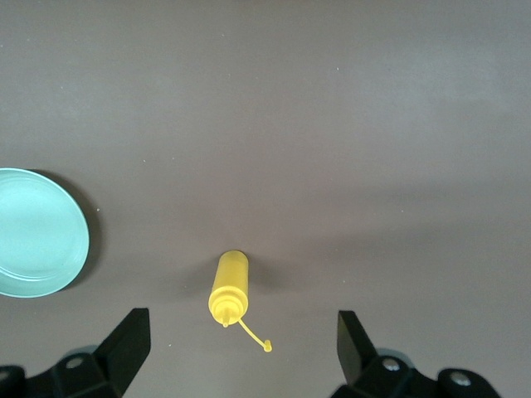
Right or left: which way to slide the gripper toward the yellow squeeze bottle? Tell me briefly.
Left for the yellow squeeze bottle.
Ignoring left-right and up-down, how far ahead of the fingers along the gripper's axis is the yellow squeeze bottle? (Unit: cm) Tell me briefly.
20.0 cm.
